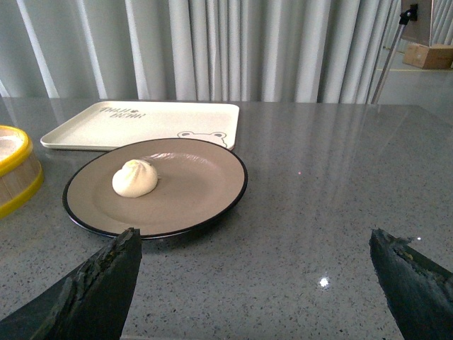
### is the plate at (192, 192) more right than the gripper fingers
Nope.

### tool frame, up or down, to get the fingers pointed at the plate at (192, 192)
Down.

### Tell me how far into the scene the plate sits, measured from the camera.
37.4 centimetres.

